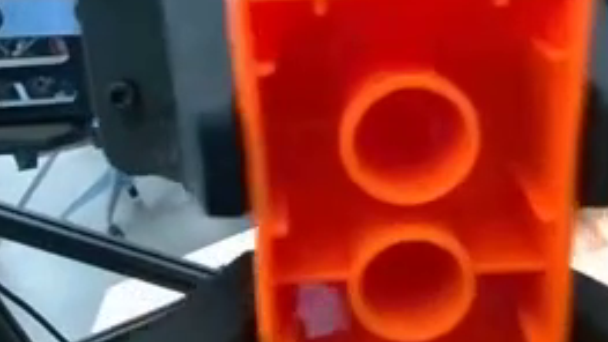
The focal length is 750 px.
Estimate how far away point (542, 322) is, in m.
0.083
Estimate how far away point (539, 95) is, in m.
0.076
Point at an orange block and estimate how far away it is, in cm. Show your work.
Position in the image: (412, 54)
Endpoints: (257, 252), (569, 236)
Size in the image = √((569 - 257)² + (252 - 236)²) = 312 px
Actual size ≈ 3.3 cm
Depth = focal length · actual size / size in the image = 750 · 3.3 / 312 = 7.9 cm
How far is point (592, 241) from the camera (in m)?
0.546
